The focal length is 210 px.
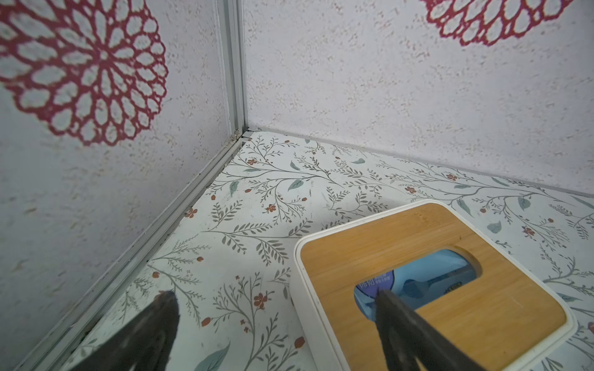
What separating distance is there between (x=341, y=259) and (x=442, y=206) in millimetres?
133

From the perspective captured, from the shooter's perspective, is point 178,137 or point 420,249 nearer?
point 420,249

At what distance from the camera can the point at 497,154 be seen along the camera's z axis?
38.1cm

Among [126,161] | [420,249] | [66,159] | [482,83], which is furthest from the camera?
[482,83]

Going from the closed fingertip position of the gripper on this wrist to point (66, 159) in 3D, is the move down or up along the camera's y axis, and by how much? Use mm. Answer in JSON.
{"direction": "up", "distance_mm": 73}

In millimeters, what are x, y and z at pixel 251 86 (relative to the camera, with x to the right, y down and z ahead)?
(-61, -198, 452)

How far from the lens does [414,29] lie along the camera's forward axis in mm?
318

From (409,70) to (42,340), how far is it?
22.91 inches

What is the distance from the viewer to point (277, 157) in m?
0.376

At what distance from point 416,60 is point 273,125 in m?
0.289

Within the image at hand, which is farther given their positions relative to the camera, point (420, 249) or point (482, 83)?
point (482, 83)

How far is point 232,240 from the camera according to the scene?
249mm

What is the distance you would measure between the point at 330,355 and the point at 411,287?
0.308 ft

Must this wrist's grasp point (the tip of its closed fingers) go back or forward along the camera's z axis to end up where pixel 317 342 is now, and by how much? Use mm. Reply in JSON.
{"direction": "forward", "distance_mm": 54}

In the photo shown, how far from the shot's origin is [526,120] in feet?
1.119

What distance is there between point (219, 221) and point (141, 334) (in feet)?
0.661

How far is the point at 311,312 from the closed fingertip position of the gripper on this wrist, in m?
0.069

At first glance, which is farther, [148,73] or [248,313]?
[148,73]

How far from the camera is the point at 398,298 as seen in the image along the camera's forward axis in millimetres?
82

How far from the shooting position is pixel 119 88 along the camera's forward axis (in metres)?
0.235

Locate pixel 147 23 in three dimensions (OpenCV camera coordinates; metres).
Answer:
(-0.158, -0.180, 0.250)

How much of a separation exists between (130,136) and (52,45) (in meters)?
0.101

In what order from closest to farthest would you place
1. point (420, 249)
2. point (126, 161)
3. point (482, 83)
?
1. point (420, 249)
2. point (126, 161)
3. point (482, 83)

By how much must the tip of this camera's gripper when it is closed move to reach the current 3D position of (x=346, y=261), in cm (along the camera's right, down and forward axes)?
(5.5, 0.8, 7.5)

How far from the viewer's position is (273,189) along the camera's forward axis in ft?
1.038

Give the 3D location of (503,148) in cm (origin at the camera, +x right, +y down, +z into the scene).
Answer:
(40.2, -5.9, 37.3)

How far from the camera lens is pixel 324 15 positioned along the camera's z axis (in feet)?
1.125
